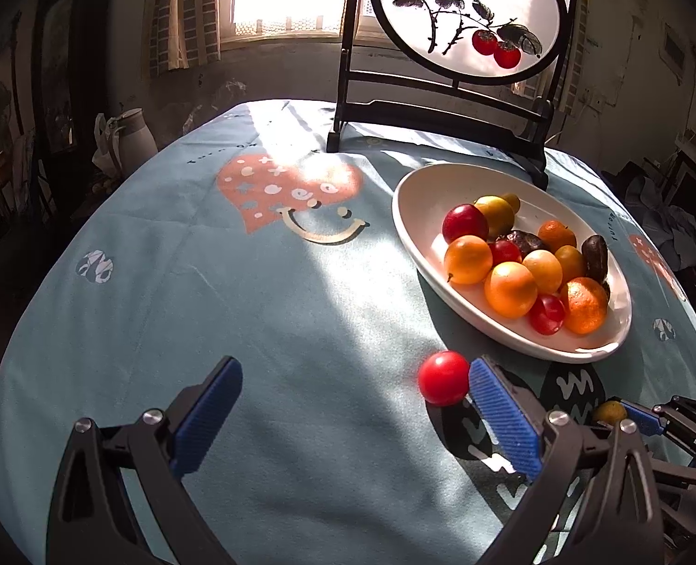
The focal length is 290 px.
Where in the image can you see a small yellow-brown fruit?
[608, 411]

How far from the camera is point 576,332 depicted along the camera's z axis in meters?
0.166

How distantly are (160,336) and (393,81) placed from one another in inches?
16.76

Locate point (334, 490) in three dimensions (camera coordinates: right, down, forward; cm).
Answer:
(-0.7, 10.3, 11.4)

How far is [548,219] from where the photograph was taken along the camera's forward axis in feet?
0.912

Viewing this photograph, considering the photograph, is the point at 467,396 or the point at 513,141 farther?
the point at 513,141

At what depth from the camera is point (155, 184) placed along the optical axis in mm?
257

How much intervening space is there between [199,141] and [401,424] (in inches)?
16.94

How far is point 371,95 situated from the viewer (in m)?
0.852

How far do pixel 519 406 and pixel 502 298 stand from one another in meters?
0.111

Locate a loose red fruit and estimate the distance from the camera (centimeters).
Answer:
(442, 377), 13.9 centimeters

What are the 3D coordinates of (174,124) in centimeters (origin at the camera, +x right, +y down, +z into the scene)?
(-75.5, -67.2, 92.2)

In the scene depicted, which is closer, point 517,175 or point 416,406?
point 416,406

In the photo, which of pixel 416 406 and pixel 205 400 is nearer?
pixel 205 400

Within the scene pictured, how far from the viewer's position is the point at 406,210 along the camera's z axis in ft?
0.750

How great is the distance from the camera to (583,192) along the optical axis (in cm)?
38.0

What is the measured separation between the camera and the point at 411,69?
2.564 ft

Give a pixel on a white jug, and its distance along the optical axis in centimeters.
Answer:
(131, 137), 57.0 centimeters

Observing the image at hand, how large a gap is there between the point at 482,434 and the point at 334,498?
0.090 meters

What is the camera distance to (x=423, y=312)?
0.623 ft

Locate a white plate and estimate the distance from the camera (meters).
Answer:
(414, 213), 0.240 meters

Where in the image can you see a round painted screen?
(466,23)
